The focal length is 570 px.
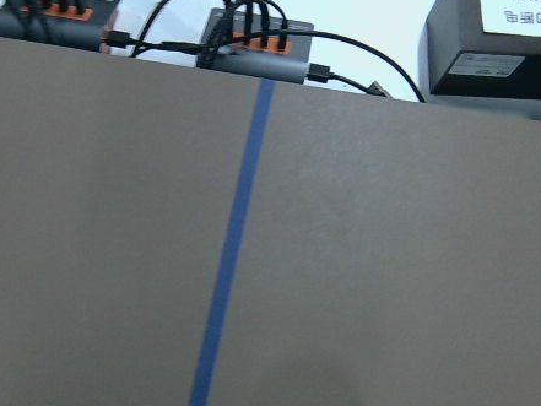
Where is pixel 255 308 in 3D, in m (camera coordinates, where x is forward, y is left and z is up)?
(0.342, 0.009, -0.064)

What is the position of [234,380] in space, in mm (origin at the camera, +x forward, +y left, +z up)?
(328, 21, -105)

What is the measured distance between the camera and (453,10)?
470mm

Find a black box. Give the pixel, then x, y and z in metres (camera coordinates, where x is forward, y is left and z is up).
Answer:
[530,28], at (0.458, -0.202, 0.136)

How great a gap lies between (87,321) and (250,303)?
99 mm

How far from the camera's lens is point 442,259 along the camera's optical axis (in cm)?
36.0

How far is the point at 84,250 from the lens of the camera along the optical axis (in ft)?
1.137

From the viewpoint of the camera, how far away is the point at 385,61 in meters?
0.514

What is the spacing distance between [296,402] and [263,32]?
0.294 metres

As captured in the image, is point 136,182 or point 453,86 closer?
point 136,182

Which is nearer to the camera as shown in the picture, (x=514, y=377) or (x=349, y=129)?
(x=514, y=377)

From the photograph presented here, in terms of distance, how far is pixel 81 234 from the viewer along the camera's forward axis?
0.349 m

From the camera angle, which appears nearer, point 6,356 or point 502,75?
point 6,356

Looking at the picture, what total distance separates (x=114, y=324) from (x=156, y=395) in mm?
49

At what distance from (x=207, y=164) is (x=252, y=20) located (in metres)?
0.165

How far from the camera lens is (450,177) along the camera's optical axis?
377mm

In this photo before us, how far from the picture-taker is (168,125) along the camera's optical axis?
0.376 m

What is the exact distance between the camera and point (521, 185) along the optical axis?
1.241ft
